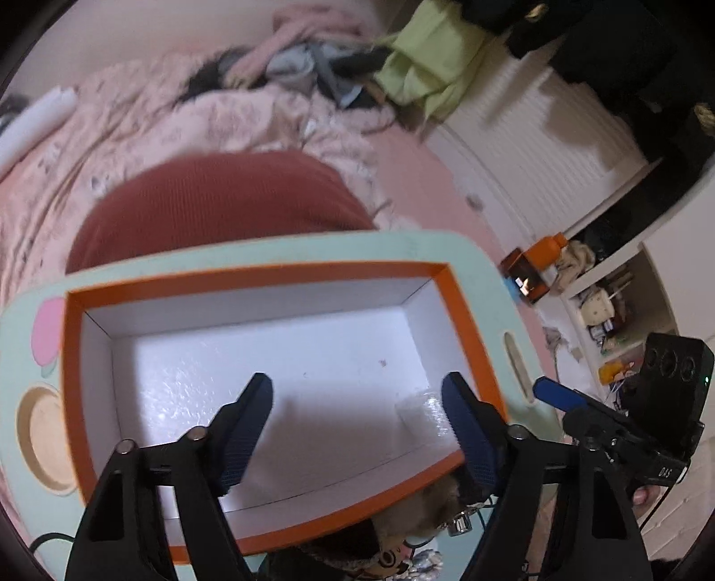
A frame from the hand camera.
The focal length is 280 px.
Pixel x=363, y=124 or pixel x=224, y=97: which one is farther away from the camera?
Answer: Pixel x=363, y=124
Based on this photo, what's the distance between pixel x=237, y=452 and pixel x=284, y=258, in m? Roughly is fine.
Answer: 0.17 metres
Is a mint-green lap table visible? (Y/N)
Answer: Y
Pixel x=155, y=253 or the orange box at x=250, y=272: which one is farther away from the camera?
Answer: Pixel x=155, y=253
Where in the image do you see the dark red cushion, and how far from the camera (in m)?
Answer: x=214, y=206, 0.20 metres
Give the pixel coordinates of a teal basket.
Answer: Not in view
